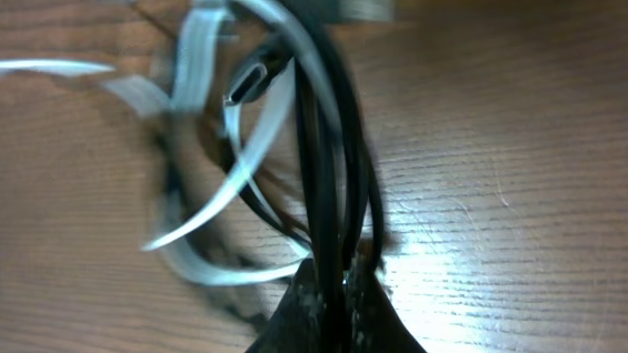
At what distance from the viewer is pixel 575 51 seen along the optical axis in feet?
0.442

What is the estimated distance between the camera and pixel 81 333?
0.860ft

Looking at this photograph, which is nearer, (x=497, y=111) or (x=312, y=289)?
(x=312, y=289)

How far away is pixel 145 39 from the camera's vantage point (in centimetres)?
18.9

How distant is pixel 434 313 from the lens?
17.9 centimetres

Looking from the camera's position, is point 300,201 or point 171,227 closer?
point 300,201

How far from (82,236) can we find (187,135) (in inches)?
4.33

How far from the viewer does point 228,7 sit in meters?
0.171

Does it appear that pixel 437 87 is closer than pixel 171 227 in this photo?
Yes

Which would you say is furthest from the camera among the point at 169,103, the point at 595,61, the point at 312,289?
the point at 169,103

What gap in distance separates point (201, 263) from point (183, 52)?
0.118m

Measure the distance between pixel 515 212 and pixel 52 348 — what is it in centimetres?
32.6

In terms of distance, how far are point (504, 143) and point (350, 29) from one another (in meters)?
0.083

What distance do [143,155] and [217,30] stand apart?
3.31 inches

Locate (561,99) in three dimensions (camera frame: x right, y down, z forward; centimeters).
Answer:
(10.0, -3.1, 14.0)

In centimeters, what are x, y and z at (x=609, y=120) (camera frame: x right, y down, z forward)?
(11.7, -2.2, 13.7)

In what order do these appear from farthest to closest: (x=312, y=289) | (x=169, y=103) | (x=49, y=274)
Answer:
(x=49, y=274) → (x=169, y=103) → (x=312, y=289)

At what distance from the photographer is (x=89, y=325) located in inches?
10.13

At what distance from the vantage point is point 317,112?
0.167m

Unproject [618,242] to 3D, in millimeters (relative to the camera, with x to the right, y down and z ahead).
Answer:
(128, 28, 147)

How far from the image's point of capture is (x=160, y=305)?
232 millimetres

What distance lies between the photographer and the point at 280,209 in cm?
18.9

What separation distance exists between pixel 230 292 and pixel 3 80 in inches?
7.54
